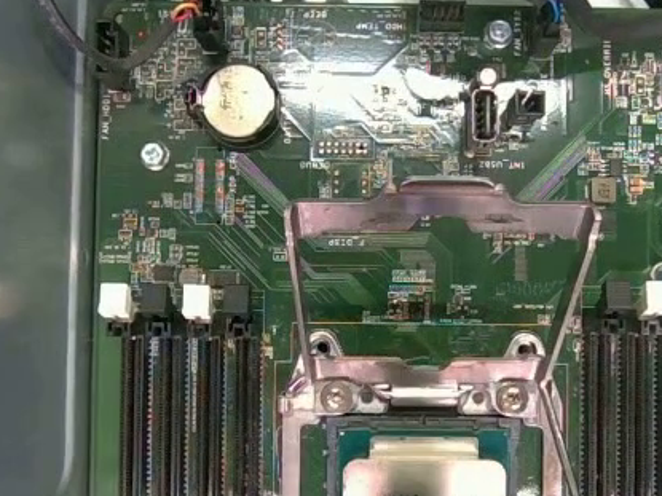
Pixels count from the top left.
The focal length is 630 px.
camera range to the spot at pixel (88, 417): 17 cm
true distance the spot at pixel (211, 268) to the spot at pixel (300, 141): 4 cm
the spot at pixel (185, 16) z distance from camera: 16 cm
